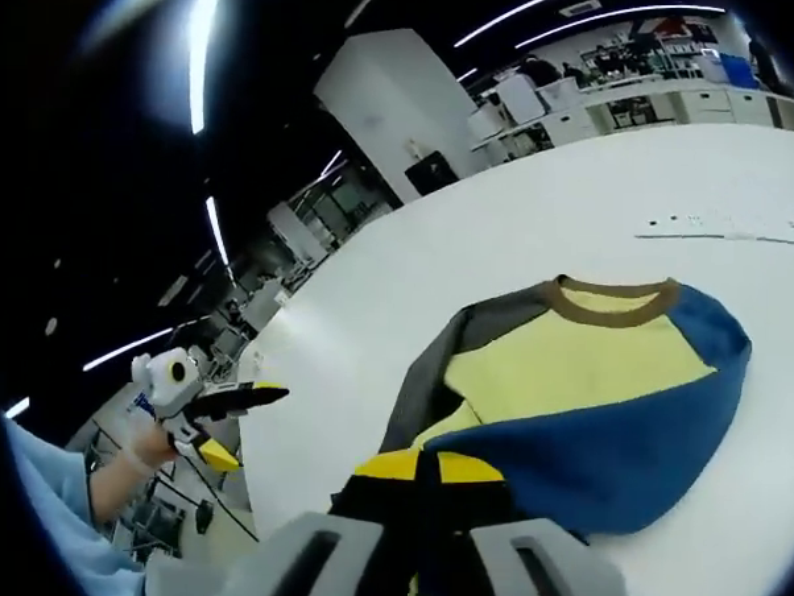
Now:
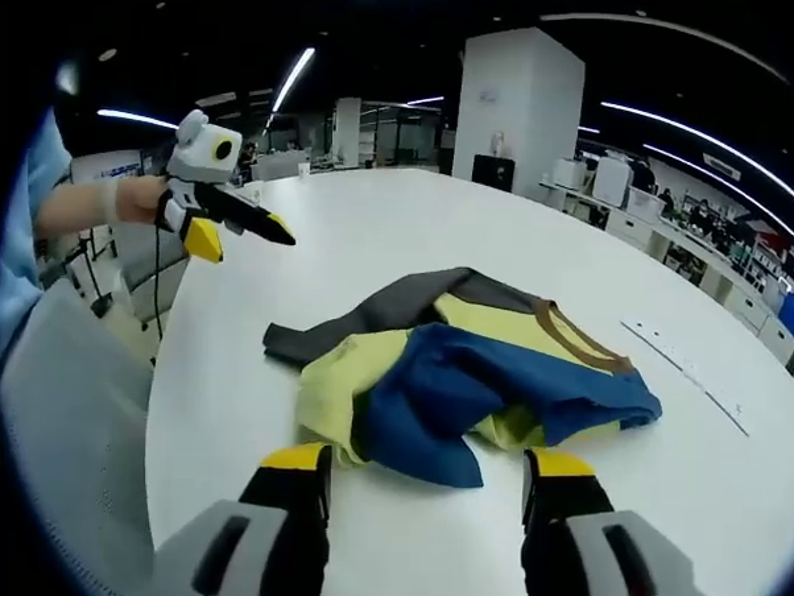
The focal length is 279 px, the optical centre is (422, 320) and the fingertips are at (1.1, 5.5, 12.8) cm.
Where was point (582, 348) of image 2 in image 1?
[619, 309]
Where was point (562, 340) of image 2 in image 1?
[594, 318]
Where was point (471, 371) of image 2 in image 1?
[505, 457]
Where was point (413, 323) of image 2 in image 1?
[427, 424]
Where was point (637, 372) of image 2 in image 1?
[688, 287]
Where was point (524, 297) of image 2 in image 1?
[530, 295]
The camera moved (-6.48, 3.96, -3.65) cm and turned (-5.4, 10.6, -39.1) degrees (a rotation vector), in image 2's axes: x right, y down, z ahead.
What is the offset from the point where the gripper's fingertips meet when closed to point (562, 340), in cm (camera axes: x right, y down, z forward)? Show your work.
Same point in image 1: (594, 318)
Lens distortion: significant, but it mostly cancels in the depth
Corrected for the turn = (594, 318) rotated by (5.4, -10.6, 39.1) degrees = (507, 378)
Disparity in x = 507 − 562 = -55 px
Pixels from centre = 507 − 422 = 85 px
Depth = (focal length × move right − pixels from centre × move ahead) ÷ disparity = (279 × (-6.48) − 85 × (-3.65)) ÷ (-55) = (-1807.92 − (-310.25)) ÷ (-55) = -1497.67 ÷ (-55) = 27.2 cm
Right of the camera ≈ 14.9 cm
Down from the camera ≈ 2.2 cm
Offset = (right, down, depth) − fingertips = (14.9, 2.2, 27.2) − (1.1, 5.5, 12.8) = (13.8, -3.3, 14.4) cm
Between the fingers? no
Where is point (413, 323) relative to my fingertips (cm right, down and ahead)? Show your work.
Same point in image 1: (427, 424)
Lens distortion: small
Corrected for the turn = (427, 424) rotated by (5.4, -10.6, 39.1) degrees = (320, 363)
Disparity in x = 320 − 413 = -93 px
Pixels from centre = 320 − 422 = -102 px
Depth = (focal length × move right − pixels from centre × move ahead) ÷ disparity = (279 × (-6.48) − (-102) × (-3.65)) ÷ (-93) = (-1807.92 − 372.3) ÷ (-93) = -2180.22 ÷ (-93) = 23.4 cm
Right of the camera = (x − centre x) × depth ÷ focal length = (413 − 422) × 23.4 ÷ 279 = -0.8 cm
Down from the camera = (y − centre y) × depth ÷ focal length = (323 − 320) × 23.4 ÷ 279 = 0.3 cm
Offset = (right, down, depth) − fingertips = (-0.8, 0.3, 23.4) − (1.1, 5.5, 12.8) = (-1.9, -5.2, 10.6) cm
Between the fingers? no
